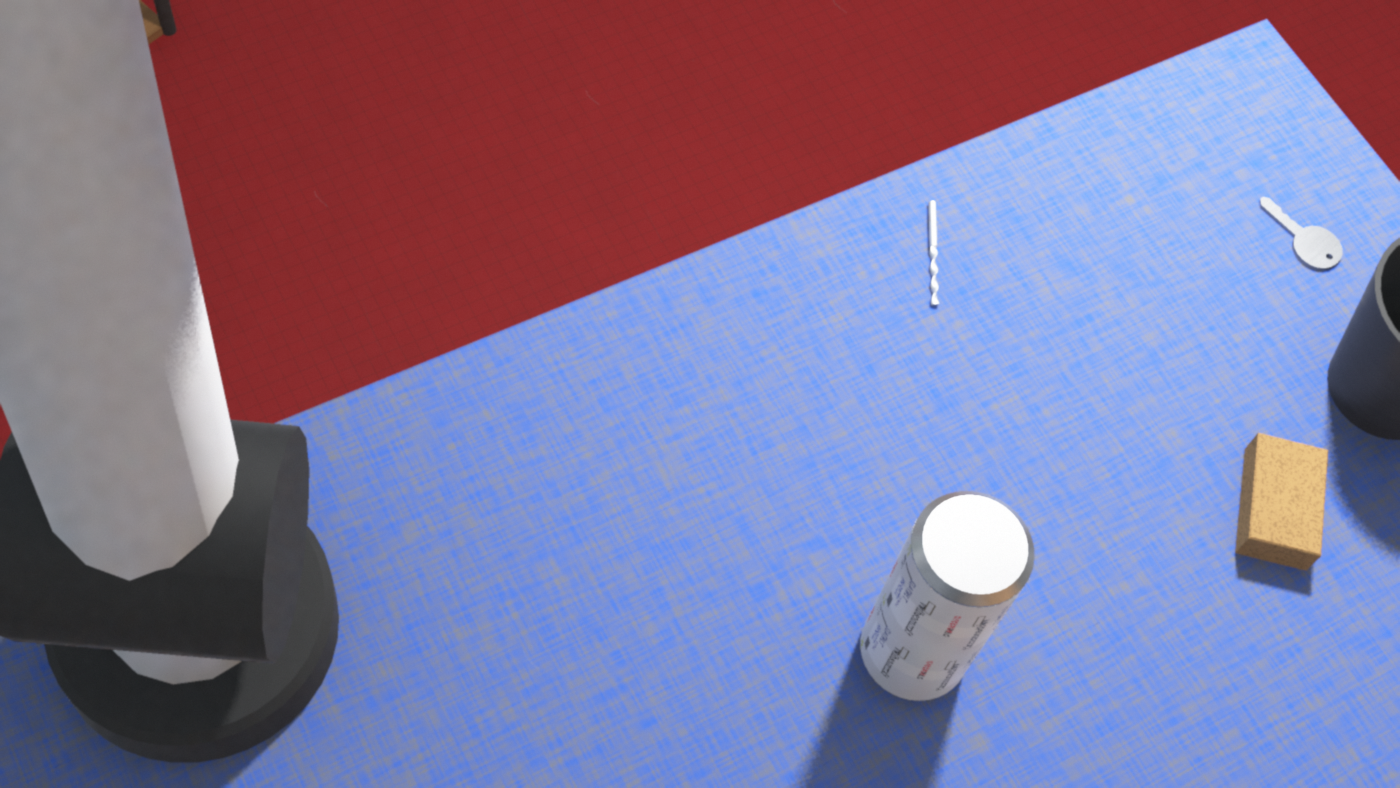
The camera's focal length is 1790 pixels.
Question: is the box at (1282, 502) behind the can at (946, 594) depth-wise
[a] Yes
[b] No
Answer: [a] Yes

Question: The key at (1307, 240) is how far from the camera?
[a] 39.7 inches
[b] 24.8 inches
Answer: [a] 39.7 inches

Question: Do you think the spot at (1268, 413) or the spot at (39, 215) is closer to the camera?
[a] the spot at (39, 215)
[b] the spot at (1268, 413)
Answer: [a] the spot at (39, 215)

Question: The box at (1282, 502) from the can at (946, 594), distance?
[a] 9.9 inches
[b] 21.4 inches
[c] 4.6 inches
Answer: [a] 9.9 inches

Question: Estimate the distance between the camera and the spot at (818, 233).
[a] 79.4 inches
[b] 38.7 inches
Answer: [b] 38.7 inches

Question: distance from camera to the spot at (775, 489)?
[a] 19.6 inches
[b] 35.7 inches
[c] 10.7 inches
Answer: [b] 35.7 inches

